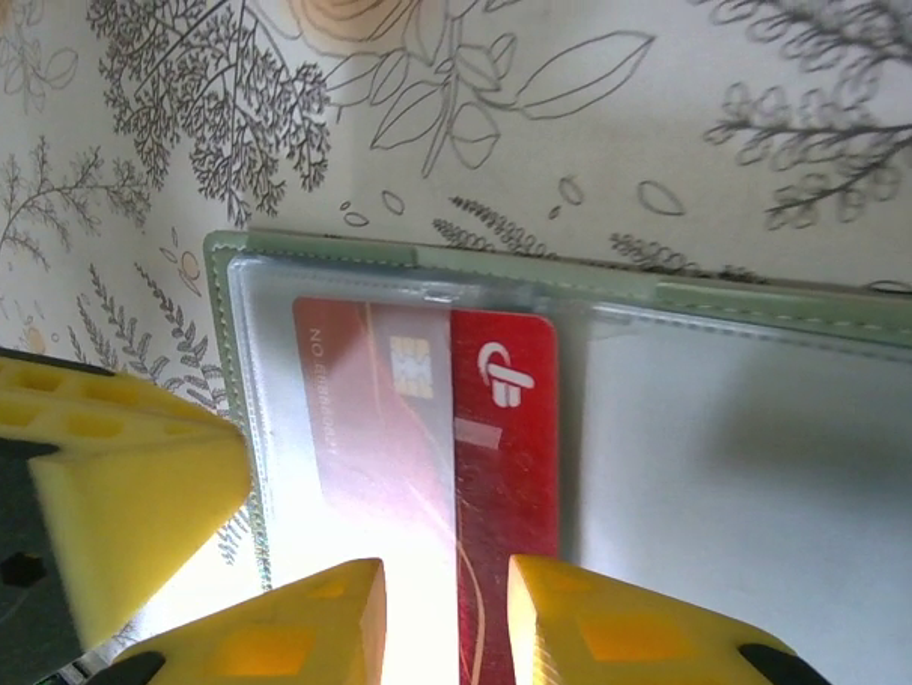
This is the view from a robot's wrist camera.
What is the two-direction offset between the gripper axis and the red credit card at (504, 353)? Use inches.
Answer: 0.3 in to the right and 1.4 in up
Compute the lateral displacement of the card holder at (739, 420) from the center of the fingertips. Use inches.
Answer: 1.5 in to the right
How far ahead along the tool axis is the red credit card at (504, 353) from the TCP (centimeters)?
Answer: about 1.3 cm
